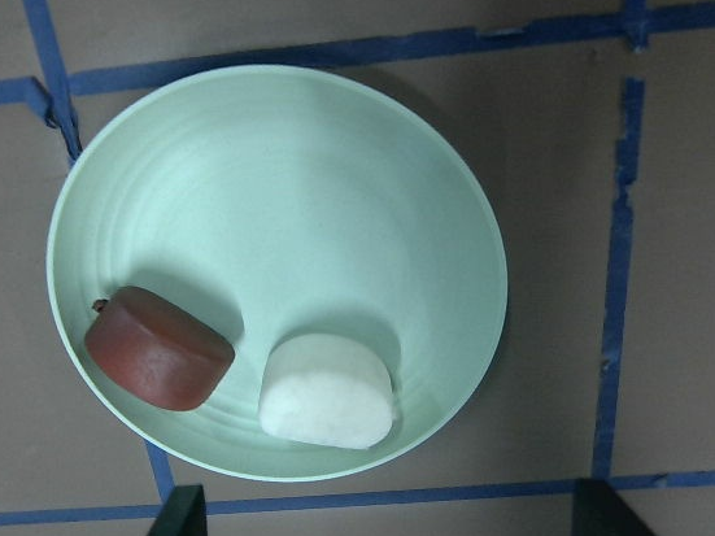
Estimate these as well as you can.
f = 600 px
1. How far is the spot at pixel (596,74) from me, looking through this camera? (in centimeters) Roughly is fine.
25
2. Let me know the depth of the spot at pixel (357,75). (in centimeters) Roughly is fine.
25
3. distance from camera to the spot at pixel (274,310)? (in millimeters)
287
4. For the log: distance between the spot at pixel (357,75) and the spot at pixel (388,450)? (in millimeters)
173
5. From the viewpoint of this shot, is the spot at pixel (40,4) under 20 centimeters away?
No.
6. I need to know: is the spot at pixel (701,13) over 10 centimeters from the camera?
Yes.
